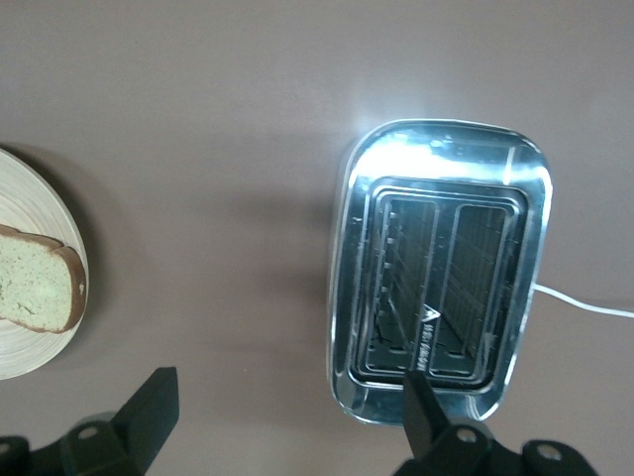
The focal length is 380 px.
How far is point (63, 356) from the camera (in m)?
0.515
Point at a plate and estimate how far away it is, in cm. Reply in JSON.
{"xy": [32, 208], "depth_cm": 44.8}
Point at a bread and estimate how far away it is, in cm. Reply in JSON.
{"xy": [43, 275], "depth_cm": 43.7}
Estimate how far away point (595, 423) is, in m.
0.524
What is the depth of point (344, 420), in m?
0.529
